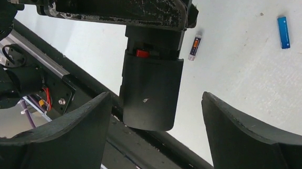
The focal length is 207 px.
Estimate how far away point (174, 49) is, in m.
0.129
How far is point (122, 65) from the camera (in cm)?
38.5
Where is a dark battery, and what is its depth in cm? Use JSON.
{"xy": [196, 47], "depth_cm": 32.2}
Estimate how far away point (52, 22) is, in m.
0.426
